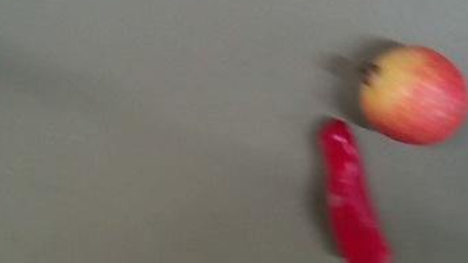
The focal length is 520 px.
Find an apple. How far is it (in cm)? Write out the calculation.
Pixel: (414, 95)
Edges: (414, 46), (414, 143)
Size in pixels = 143 - 46 = 97 px
True size ~ 7.2 cm
Depth = focal length * true size / size in pixels = 520 * 7.2 / 97 = 38.6 cm
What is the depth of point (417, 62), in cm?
37.4
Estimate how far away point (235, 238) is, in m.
0.467
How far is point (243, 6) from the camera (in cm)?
41.5
